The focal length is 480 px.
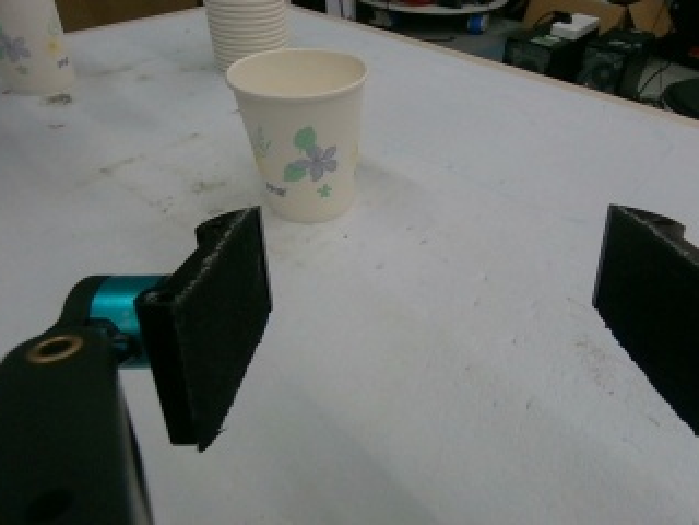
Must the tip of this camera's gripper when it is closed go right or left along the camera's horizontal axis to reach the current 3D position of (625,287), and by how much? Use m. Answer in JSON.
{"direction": "right", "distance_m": 0.041}

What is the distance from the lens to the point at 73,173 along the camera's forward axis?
333mm

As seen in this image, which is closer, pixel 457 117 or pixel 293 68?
pixel 293 68

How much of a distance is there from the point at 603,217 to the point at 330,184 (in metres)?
0.17

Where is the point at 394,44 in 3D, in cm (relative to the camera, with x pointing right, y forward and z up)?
(5.1, 53.2, 24.6)

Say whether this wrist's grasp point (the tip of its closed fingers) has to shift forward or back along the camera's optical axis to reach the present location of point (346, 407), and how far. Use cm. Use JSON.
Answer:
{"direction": "forward", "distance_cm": 7.9}

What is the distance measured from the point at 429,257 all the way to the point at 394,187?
7.2cm

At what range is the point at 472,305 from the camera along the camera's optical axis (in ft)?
0.75

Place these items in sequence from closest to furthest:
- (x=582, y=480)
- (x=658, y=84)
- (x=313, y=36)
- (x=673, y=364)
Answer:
(x=673, y=364) < (x=582, y=480) < (x=313, y=36) < (x=658, y=84)

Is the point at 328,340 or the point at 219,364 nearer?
the point at 219,364

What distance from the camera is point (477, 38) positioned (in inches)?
101.56

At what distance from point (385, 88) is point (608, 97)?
0.21 metres

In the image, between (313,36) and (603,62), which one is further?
(603,62)

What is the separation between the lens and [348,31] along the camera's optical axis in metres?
0.57

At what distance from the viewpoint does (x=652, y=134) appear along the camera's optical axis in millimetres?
358

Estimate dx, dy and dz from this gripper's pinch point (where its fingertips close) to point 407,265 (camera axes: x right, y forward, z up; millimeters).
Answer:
(12, 141, 7)

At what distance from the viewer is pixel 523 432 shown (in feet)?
0.58

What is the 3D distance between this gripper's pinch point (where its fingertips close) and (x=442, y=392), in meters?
0.10

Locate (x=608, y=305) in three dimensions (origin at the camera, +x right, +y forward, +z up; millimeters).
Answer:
(62, 109, -10)

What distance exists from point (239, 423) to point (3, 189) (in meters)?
0.24

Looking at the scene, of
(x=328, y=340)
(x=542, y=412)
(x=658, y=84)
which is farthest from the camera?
(x=658, y=84)

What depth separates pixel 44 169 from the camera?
0.34 m

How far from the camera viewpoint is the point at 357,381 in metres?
0.20

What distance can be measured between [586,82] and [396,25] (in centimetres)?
153.5

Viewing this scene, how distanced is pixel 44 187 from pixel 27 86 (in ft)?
0.56

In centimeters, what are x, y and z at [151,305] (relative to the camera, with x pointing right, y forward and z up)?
(-3.0, 7.6, -0.7)

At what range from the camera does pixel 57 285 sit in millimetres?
250
